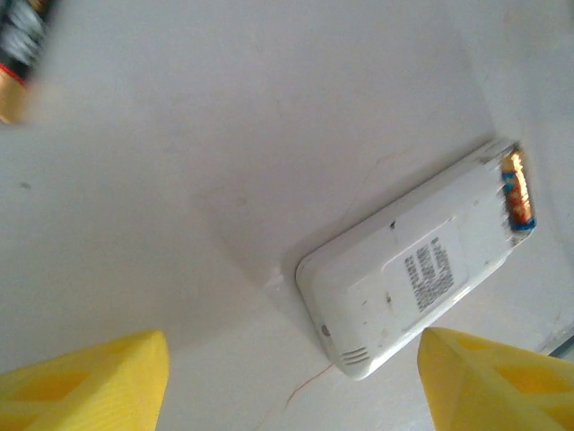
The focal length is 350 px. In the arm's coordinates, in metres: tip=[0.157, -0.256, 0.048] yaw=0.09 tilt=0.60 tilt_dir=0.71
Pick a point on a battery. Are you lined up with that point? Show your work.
Battery: pixel (521, 211)
Where the gripper would land if lowered straight down: (246, 306)
Error right in the image: about 0.137 m
Error up in the image: about 0.025 m
Image right, in the arm's axes = (cos(yaw), sin(yaw)) = (cos(0.09), sin(0.09)) = (0.996, 0.090)
Image up, in the arm's axes = (-sin(yaw), cos(yaw)) = (-0.090, 0.996)
Move = error right * image right + error up * image up = 0.137 * (0.996, 0.090) + 0.025 * (-0.090, 0.996) = (0.134, 0.037) m
Goal = tip + move = (0.157, -0.256) + (0.134, 0.037) = (0.291, -0.219) m
Length of the move = sqrt(0.134^2 + 0.037^2) = 0.139 m
Lined up (within 0.02 m)? 0.139 >= 0.02, so no
